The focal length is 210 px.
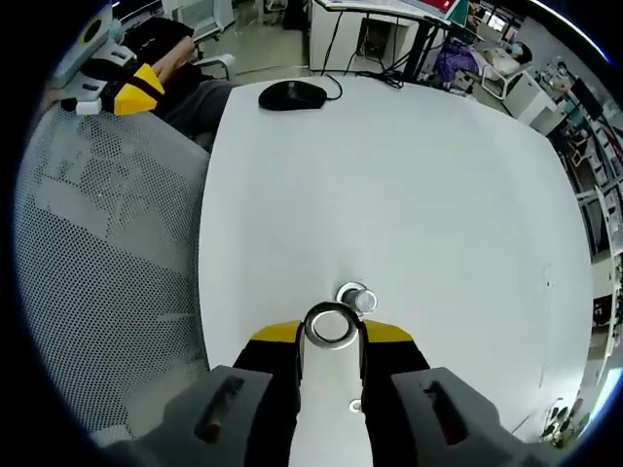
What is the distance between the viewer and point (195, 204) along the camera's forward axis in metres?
0.25

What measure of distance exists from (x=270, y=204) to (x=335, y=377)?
21.0 cm

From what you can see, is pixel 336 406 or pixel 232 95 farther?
pixel 232 95

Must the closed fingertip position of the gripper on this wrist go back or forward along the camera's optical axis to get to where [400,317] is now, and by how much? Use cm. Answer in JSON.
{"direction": "forward", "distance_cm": 7.4}

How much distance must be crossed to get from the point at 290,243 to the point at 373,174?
137 millimetres

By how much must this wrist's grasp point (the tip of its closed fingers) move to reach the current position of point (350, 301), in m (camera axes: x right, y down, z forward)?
(0.012, 0.006, 0.047)

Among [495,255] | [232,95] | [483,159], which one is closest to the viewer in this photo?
[495,255]

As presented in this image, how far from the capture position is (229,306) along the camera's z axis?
0.20 m

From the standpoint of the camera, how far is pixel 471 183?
26.5cm

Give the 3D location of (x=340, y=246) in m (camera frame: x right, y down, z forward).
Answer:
(0.017, 0.016, 0.224)

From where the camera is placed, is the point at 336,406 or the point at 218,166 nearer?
the point at 336,406

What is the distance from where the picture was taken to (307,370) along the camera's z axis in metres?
0.18

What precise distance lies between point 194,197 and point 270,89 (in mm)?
209

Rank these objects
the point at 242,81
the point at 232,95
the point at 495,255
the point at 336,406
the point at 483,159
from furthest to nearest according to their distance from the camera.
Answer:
1. the point at 242,81
2. the point at 232,95
3. the point at 483,159
4. the point at 495,255
5. the point at 336,406

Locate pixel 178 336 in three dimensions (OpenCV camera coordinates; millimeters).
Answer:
(-180, 129, 182)

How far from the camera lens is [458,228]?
0.24 meters

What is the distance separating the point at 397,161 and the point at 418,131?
0.09 metres

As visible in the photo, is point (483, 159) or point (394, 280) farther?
point (483, 159)

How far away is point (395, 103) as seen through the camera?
1.020ft

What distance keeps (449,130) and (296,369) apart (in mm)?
417

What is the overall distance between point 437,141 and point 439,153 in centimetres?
2.8

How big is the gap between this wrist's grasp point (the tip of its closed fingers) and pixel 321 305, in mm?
15

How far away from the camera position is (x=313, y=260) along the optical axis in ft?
0.71

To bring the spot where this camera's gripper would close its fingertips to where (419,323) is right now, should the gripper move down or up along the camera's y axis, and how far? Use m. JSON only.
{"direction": "down", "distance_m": 0.049}

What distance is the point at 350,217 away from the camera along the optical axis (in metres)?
0.23

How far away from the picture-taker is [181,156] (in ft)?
0.71

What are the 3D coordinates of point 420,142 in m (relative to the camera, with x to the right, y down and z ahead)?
(0.152, -0.143, 0.281)
